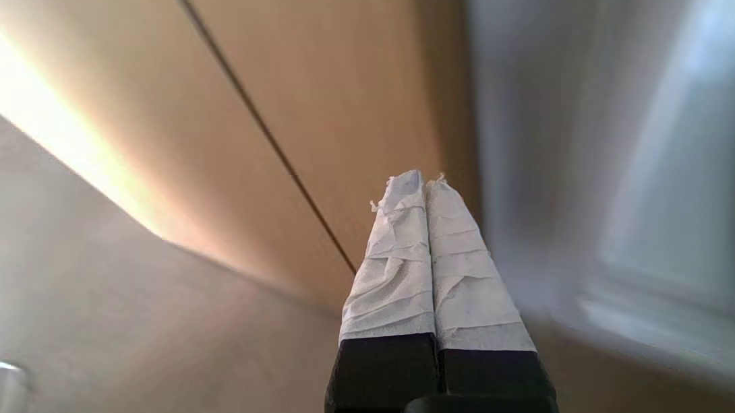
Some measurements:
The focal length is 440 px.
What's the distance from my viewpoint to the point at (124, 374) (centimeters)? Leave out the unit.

92.0

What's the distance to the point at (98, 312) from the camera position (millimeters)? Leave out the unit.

1025

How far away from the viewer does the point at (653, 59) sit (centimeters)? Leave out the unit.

29.1

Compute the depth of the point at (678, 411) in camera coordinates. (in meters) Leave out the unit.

0.632

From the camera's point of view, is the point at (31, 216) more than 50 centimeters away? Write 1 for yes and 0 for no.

1

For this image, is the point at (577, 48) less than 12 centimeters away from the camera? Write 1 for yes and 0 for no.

0

